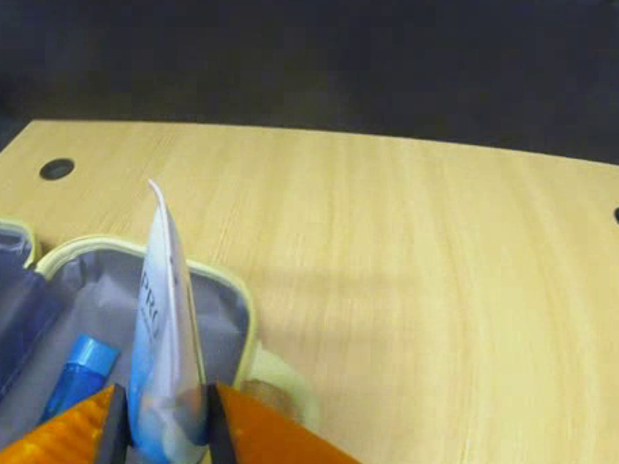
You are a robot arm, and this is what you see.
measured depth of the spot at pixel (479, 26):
0.46m
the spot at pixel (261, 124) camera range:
0.64m
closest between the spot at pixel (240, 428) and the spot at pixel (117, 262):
the spot at pixel (240, 428)
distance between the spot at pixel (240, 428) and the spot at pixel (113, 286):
0.34m
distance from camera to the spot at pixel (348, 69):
0.54m
